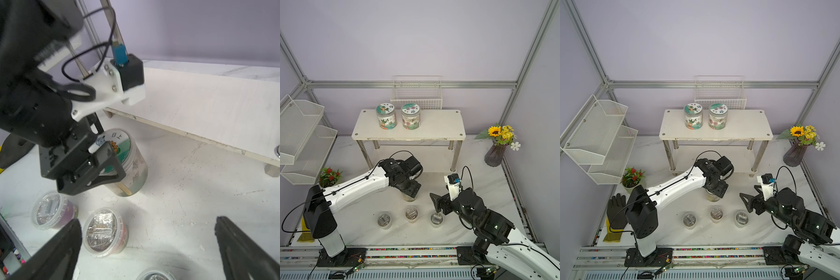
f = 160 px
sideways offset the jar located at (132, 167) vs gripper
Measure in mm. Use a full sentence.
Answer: The side offset from the fingertips to the jar located at (132, 167) works out to 24 millimeters left.
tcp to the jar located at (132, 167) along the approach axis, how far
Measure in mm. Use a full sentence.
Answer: The forward offset of the jar located at (132, 167) from the gripper's fingertips along the gripper's pointing direction is 135 millimeters.
